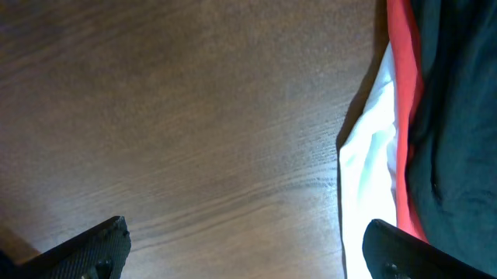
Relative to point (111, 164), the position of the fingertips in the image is lower.
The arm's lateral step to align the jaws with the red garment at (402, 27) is 11 cm right.
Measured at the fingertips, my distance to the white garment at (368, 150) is 16 cm.
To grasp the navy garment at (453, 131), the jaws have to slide right.
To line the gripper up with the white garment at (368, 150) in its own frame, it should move 10 cm right and 3 cm down.
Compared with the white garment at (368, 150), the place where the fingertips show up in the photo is lower.
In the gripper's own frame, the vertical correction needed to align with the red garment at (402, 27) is 7 cm up.
